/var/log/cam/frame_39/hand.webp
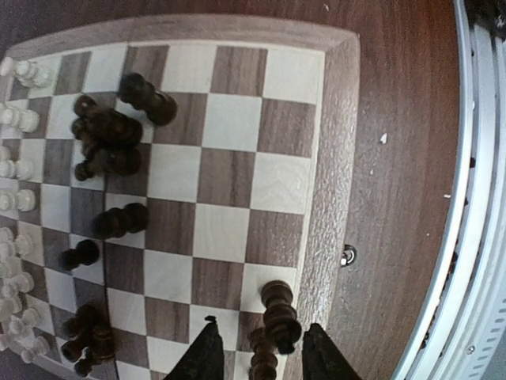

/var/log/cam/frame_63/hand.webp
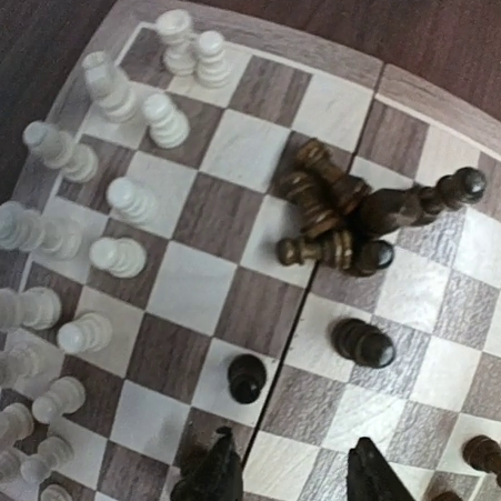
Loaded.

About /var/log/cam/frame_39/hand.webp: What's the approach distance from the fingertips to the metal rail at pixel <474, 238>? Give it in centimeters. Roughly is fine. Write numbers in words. eight centimetres
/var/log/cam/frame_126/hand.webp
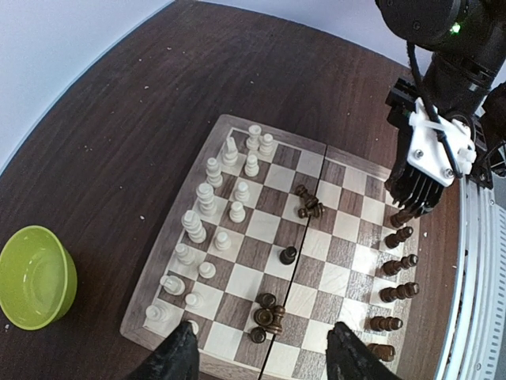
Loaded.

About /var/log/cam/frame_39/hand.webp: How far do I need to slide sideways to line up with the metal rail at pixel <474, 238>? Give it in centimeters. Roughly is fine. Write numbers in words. right by seventeen centimetres
